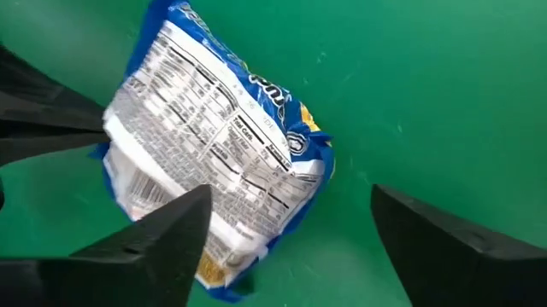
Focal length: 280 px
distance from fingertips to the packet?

About 1.7 inches from the packet.

